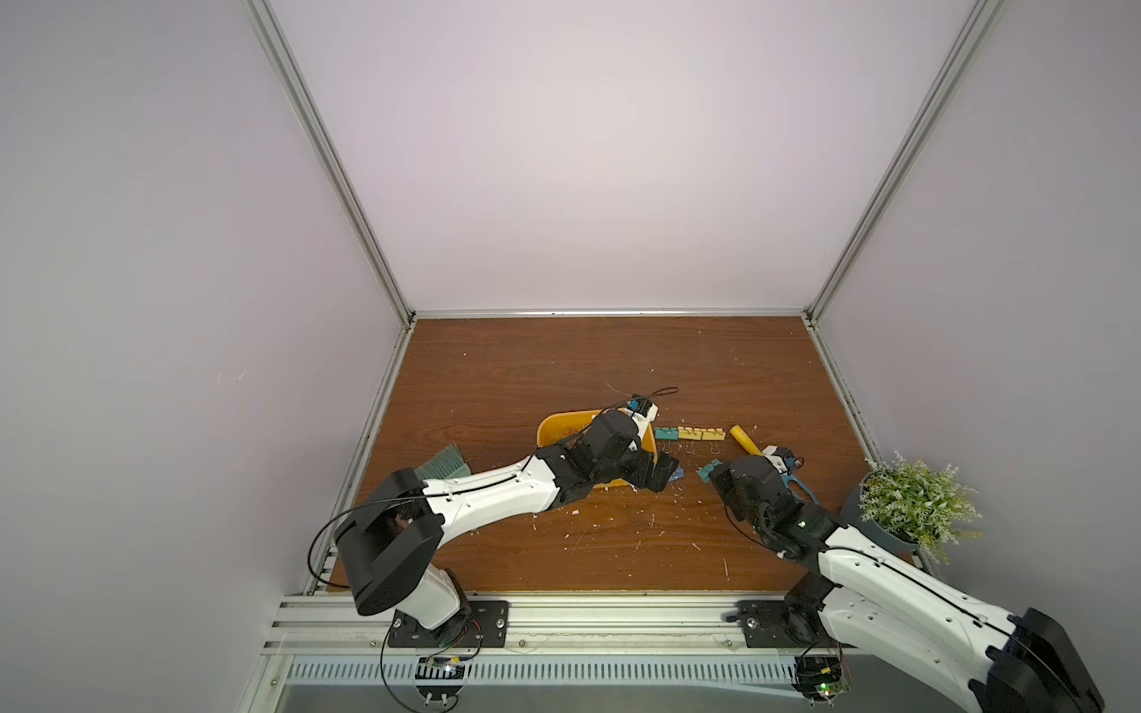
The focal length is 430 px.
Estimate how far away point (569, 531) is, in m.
0.852
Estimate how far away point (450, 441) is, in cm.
97.4
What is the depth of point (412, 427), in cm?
102.0
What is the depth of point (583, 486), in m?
0.613
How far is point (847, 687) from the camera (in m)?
0.675
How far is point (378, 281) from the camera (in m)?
1.148
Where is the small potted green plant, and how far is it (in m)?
(948, 503), 0.684 m
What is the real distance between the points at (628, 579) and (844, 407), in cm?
67.7
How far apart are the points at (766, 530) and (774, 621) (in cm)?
25.5
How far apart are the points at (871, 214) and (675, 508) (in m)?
0.806
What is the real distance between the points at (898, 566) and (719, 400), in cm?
57.0
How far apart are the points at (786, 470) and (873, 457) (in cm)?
39.5
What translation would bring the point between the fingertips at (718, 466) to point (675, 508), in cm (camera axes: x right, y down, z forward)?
-7.9, 9.2, 2.7
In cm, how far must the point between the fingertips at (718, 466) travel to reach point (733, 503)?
12.7
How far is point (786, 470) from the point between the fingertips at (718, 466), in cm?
13.2
